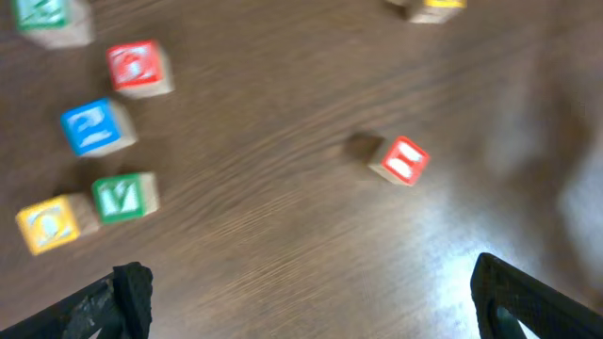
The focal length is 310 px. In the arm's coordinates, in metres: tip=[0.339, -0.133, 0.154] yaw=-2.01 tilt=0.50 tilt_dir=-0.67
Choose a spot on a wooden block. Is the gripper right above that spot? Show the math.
Wooden block: pixel (399, 161)
Spot straight below the gripper: (275, 214)
Offset right in the picture ~ 0.096 m
Offset up in the picture ~ 0.045 m
Picture right, in the arm's axes = (cos(yaw), sin(yaw)) = (cos(-2.01), sin(-2.01)) = (-0.425, -0.905)
Picture up, in the arm's axes = (-sin(yaw), cos(yaw)) = (0.905, -0.425)
Move = offset right * picture right + offset up * picture up = 0.096 * (-0.425, -0.905) + 0.045 * (0.905, -0.425) = (0.000, -0.106) m
Target = tip + move = (0.339, -0.133) + (0.000, -0.106) = (0.339, -0.239) m
Distance to move = sqrt(0.000**2 + (-0.106)**2) = 0.106 m
Lined up (within 0.02 m)? 0.106 >= 0.02, so no
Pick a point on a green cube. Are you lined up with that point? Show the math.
Green cube: pixel (126, 196)
Spot straight below the gripper: (275, 214)
Offset right in the picture ~ -0.106 m
Offset up in the picture ~ 0.016 m
Picture right, in the arm's axes = (cos(yaw), sin(yaw)) = (cos(-2.01), sin(-2.01)) = (-0.425, -0.905)
Picture up, in the arm's axes = (-sin(yaw), cos(yaw)) = (0.905, -0.425)
Move = offset right * picture right + offset up * picture up = -0.106 * (-0.425, -0.905) + 0.016 * (0.905, -0.425) = (0.060, 0.089) m
Target = tip + move = (0.339, -0.133) + (0.060, 0.089) = (0.399, -0.044) m
Distance to move = sqrt(0.060**2 + 0.089**2) = 0.107 m
Lined up (within 0.02 m)? 0.107 >= 0.02, so no
